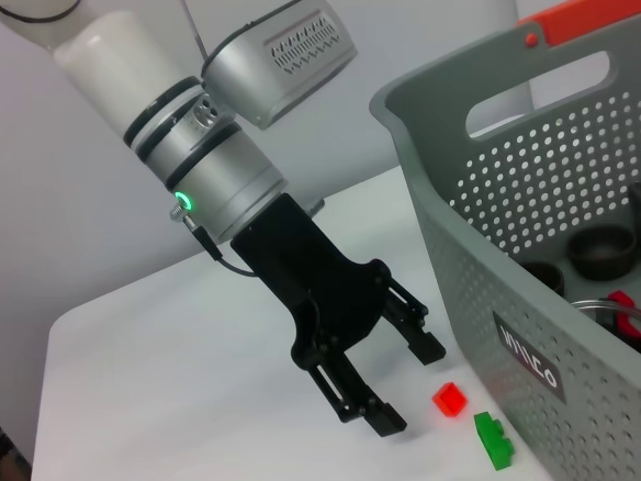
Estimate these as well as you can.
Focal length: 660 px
Tell me the distance from the viewpoint to the white table at pixel [182, 389]. Answer in a sentence.
As far as I can tell, the white table at pixel [182, 389] is 552 millimeters from the camera.
Tell me the distance from the viewpoint to point [319, 220]. Answer in a sentence.
As far as I can tell, point [319, 220] is 719 millimeters from the camera.
Tell me the distance from the viewpoint to point [271, 470]. Answer in a sentence.
As far as I can tell, point [271, 470] is 447 millimeters from the camera.
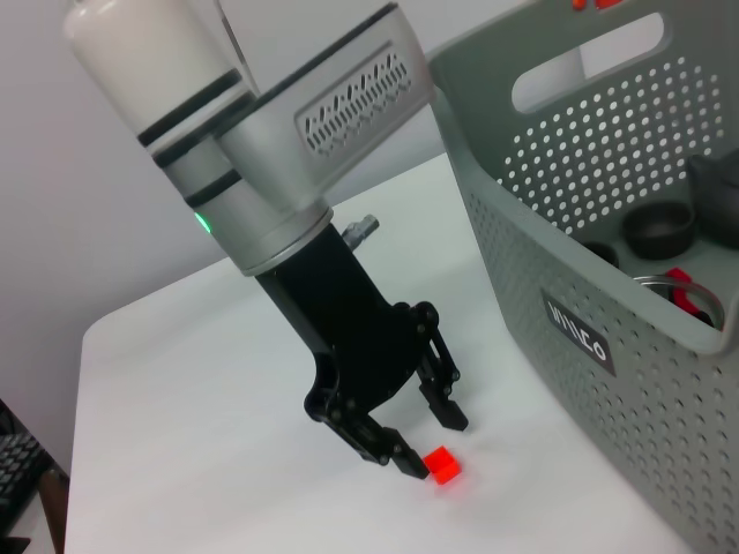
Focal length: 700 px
Tell me the distance from the viewpoint to the small red block at pixel [441, 465]. Answer in a sentence.
As far as I can tell, the small red block at pixel [441, 465] is 400 millimeters from the camera.
Tell me the distance from the viewpoint to point [286, 501]. Answer in a sentence.
As far as I can tell, point [286, 501] is 437 millimeters from the camera.
Tell me the distance from the viewpoint to point [695, 347]. Answer in a sentence.
As far as I can tell, point [695, 347] is 209 millimeters from the camera.
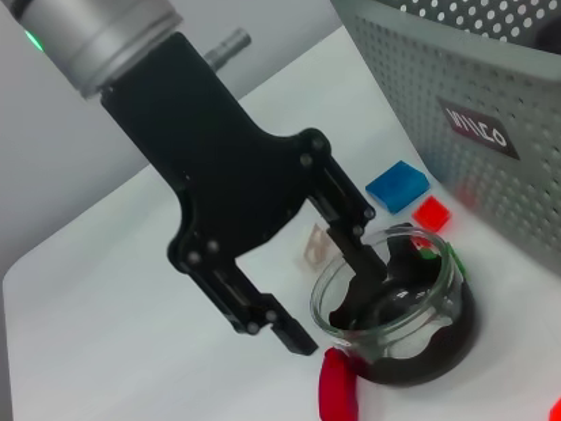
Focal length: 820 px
Tell me the distance from the viewpoint to point [232, 12]. Answer in a sentence.
As far as I can tell, point [232, 12] is 817 millimeters from the camera.
Tell me the distance from the viewpoint to point [341, 406]. Answer in a sentence.
As far as I can tell, point [341, 406] is 411 millimeters from the camera.
Tell me the distance from the viewpoint to point [167, 201]. Answer in a sentence.
As far as I can tell, point [167, 201] is 727 millimeters from the camera.
